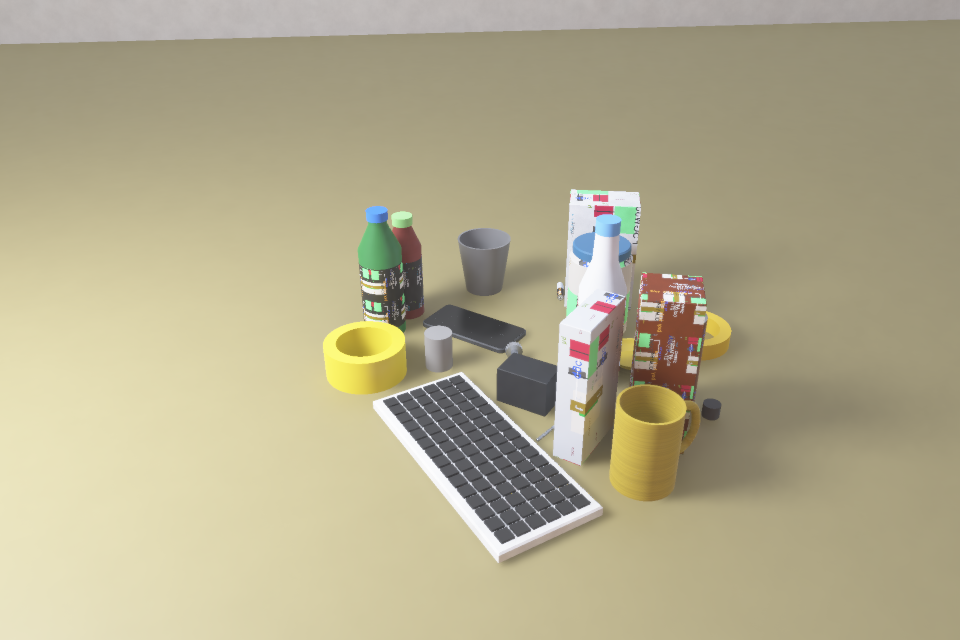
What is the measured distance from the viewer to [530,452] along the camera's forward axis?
90.9cm

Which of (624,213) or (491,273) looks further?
(491,273)

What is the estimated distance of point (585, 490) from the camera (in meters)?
0.878

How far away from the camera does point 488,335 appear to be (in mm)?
1151

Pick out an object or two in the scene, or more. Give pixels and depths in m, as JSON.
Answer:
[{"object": "box", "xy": [669, 333], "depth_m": 0.854}, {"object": "phone", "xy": [476, 328], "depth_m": 1.168}]

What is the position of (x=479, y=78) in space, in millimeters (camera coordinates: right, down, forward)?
(-2, -778, 2555)

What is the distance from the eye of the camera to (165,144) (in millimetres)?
1971

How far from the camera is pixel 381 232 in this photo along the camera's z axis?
109.2cm

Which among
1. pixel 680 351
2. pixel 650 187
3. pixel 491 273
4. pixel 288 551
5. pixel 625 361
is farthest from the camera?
pixel 650 187

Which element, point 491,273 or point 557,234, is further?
point 557,234

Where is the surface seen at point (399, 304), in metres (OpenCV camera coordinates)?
(-0.116, -0.022, 1.146)

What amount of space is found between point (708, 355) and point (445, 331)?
367mm

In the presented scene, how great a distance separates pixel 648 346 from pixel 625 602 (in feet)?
0.885

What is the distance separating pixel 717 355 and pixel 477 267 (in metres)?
0.384

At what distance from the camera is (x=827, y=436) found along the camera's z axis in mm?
958

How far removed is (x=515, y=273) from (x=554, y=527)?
60.6cm

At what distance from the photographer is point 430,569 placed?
781 mm

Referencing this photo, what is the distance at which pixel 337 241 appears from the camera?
1460mm
